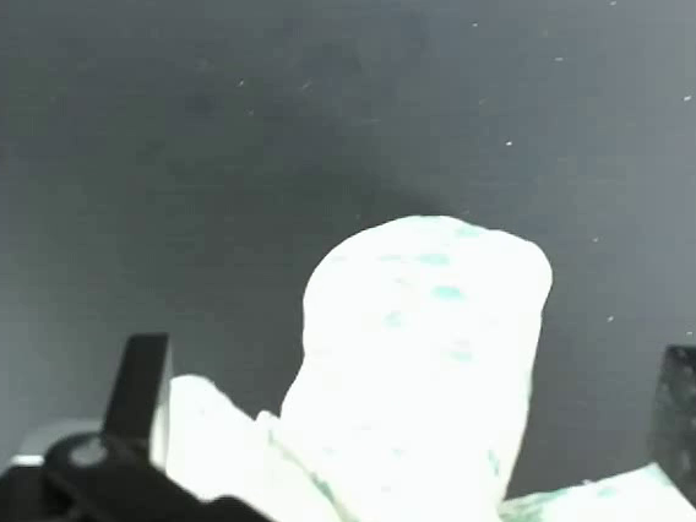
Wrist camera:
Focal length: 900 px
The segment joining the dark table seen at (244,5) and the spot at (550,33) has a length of 5 inches.
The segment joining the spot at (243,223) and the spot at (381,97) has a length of 3 inches.
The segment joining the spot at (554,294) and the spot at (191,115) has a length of 7 inches.
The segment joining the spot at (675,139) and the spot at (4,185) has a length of 12 inches.
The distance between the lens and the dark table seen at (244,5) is 15 inches.
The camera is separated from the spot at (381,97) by 16 inches.
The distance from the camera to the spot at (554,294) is 17 inches.
